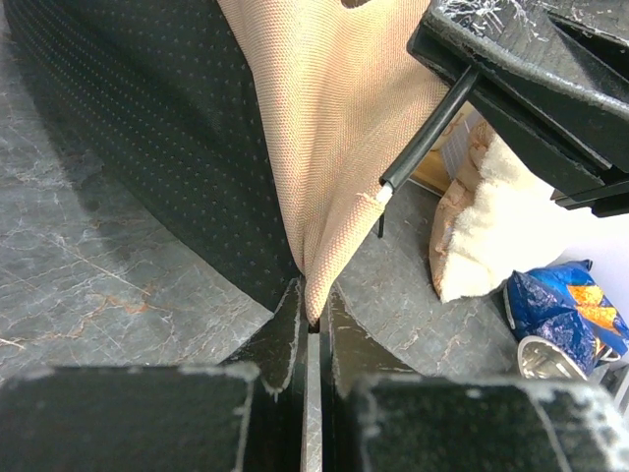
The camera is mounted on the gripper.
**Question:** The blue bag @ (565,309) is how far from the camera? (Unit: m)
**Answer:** around 0.539 m

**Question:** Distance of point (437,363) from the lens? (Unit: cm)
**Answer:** around 45.1 cm

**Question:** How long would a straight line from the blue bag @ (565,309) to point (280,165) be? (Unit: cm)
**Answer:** around 54.0 cm

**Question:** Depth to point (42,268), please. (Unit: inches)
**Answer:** around 12.0 in

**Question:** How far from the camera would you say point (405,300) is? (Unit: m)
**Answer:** around 0.492 m

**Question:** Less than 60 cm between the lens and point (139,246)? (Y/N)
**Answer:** Y

